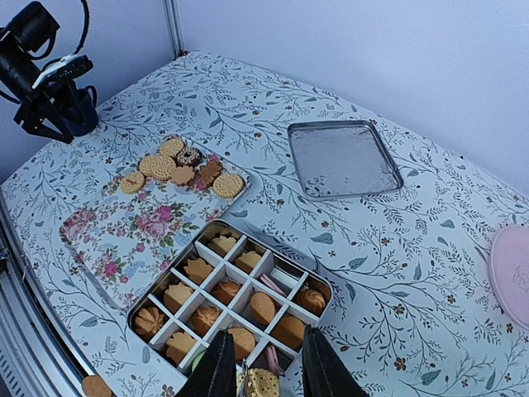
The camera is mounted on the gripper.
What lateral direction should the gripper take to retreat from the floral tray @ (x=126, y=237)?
right
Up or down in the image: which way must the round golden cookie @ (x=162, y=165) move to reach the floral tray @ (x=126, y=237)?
down
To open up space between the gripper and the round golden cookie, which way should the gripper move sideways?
right
